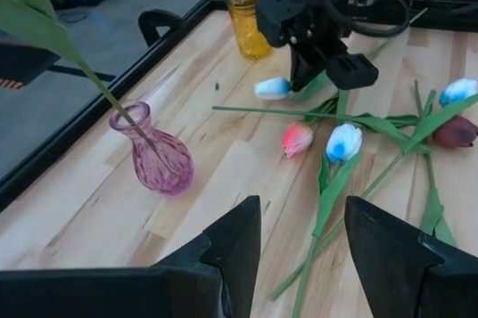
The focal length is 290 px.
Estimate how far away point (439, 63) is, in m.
0.427
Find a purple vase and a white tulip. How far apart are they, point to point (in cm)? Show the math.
Purple vase: pixel (163, 170), depth ≈ 29.9 cm
White tulip: pixel (346, 139), depth ≈ 31.9 cm
Difference in the image plane ≈ 19.7 cm
Depth difference = 31.9 - 29.9 = 2.0 cm
Straight-line distance = √(difference in the image plane² + depth difference²) = √(19.7² + 2.0²) = 19.8 cm
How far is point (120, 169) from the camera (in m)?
0.374
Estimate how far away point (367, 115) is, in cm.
35.9
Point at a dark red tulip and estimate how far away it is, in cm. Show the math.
Pixel: (457, 134)
Opposite edges: (445, 147), (470, 122)
Size in pixels = √((470 - 445)² + (147 - 122)²) = 35 px
True size ≈ 3.6 cm
Depth = focal length × true size / size in pixels = 290 × 3.6 / 35 = 29.8 cm
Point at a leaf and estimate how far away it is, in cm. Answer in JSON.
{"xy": [330, 194], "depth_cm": 29.7}
